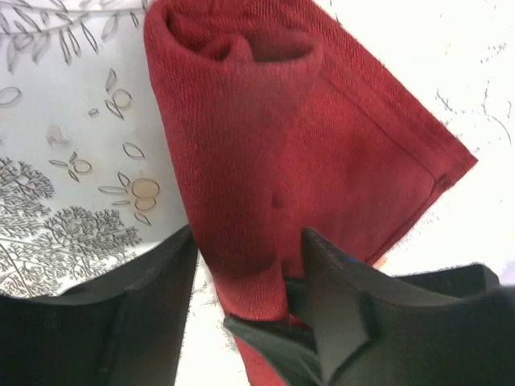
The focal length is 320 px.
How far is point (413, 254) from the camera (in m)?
0.282
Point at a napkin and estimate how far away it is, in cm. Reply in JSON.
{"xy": [315, 153], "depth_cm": 14.9}
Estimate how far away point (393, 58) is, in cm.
13.7
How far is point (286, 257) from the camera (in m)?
0.185
